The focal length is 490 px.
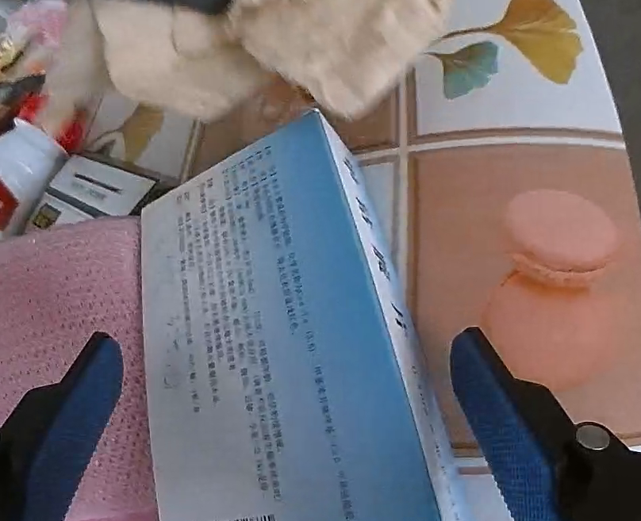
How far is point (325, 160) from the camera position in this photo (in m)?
0.135

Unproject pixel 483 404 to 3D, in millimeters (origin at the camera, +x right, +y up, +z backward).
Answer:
(35, -31, -99)

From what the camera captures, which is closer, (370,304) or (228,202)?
(370,304)

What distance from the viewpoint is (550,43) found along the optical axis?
0.529ft

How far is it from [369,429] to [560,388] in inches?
2.35

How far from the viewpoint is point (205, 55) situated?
0.141 metres

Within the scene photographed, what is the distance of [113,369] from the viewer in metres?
0.106

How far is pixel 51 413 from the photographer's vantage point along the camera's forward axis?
8.0 centimetres

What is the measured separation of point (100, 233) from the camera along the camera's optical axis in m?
0.153

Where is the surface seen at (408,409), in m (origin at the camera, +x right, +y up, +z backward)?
(0.019, -0.032, -0.102)

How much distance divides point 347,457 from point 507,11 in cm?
17.5

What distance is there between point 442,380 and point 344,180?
63mm

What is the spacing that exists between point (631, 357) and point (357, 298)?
0.283ft

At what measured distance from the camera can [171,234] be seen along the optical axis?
15.1 cm

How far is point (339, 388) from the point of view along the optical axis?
0.360ft

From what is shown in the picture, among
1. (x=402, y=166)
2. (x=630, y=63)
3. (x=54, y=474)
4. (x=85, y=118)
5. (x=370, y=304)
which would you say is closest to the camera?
(x=54, y=474)

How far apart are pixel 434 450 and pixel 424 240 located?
6.8cm

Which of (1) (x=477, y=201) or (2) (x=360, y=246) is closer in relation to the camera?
(2) (x=360, y=246)

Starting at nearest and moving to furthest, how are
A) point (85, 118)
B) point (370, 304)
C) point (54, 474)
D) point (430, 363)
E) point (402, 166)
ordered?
point (54, 474)
point (370, 304)
point (430, 363)
point (402, 166)
point (85, 118)

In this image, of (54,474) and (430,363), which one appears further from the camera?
(430,363)

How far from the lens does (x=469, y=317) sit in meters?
0.138

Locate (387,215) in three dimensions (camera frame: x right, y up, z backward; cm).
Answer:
(2.2, 1.5, -16.1)

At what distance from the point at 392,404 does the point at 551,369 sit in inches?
2.13
